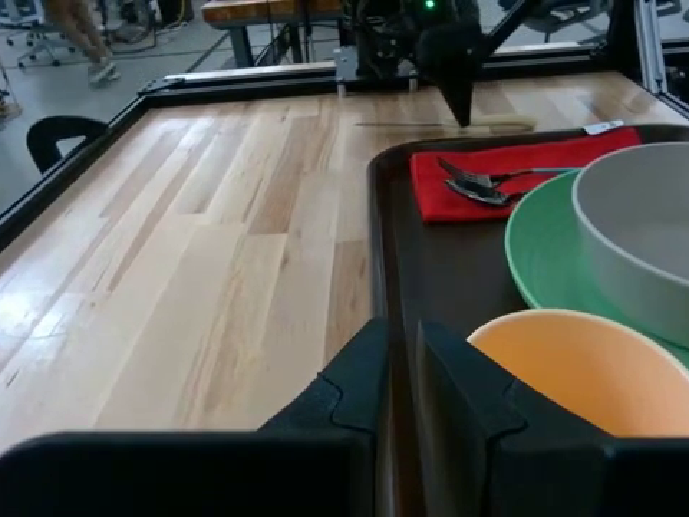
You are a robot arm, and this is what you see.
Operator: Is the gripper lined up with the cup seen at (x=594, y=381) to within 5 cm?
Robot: no
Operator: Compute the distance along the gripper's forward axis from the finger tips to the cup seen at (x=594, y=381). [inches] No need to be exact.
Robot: 3 in
